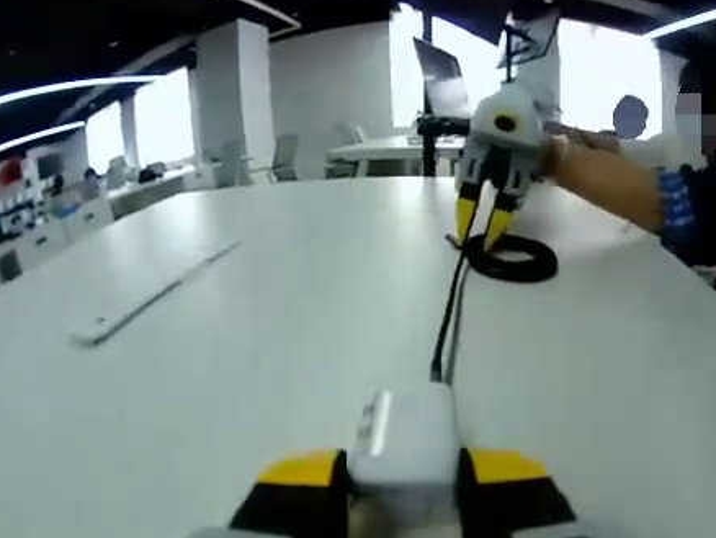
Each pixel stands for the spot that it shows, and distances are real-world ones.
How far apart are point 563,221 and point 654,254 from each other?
15.4 cm

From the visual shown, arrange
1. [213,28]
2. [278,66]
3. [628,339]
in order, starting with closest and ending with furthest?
[628,339]
[213,28]
[278,66]

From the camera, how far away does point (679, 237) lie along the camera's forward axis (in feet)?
0.974

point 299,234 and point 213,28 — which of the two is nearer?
point 299,234

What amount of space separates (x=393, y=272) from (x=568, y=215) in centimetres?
34.7

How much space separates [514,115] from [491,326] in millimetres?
218

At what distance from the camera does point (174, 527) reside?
9.9 cm

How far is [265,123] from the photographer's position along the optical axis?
4437 millimetres

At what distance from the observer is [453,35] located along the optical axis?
3447 mm

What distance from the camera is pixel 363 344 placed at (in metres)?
0.216

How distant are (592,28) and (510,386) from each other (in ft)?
17.281

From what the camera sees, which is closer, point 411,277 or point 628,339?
point 628,339

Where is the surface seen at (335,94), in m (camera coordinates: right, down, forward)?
(-0.378, -2.582, 4.629)

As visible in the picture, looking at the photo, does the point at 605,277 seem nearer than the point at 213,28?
Yes

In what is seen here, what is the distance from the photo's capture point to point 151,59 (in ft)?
13.195

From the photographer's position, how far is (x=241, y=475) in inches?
5.05

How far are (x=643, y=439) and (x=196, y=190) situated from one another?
128.93 inches

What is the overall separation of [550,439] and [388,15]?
17.555ft

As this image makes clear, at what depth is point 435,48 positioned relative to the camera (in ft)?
2.922

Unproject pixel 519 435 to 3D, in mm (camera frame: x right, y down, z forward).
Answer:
(73, 76, 132)

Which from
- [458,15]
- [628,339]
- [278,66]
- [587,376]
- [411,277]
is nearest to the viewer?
[587,376]

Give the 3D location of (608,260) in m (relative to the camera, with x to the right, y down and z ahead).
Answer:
(0.267, -0.013, 0.298)

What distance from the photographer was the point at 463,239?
33.2 centimetres
